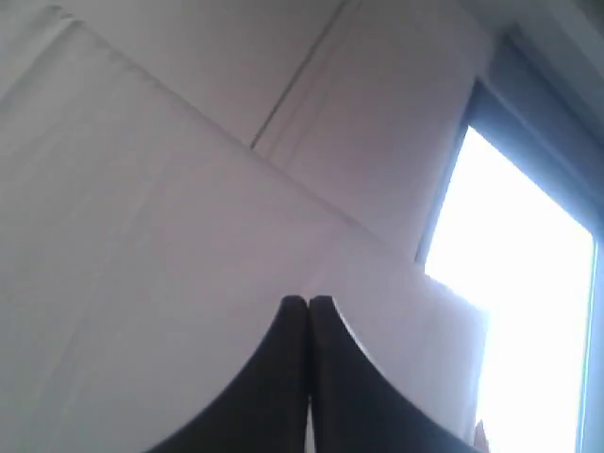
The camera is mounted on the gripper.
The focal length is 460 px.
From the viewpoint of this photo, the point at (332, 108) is 823mm away.
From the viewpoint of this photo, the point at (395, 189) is 889mm away.
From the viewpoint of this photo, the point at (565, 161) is 1270mm away.
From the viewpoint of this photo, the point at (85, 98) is 558mm away.
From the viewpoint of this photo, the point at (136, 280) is 565mm away.
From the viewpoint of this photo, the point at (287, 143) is 757mm away.
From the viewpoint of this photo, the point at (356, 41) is 875mm away.
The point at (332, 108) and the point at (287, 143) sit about 125mm from each other.
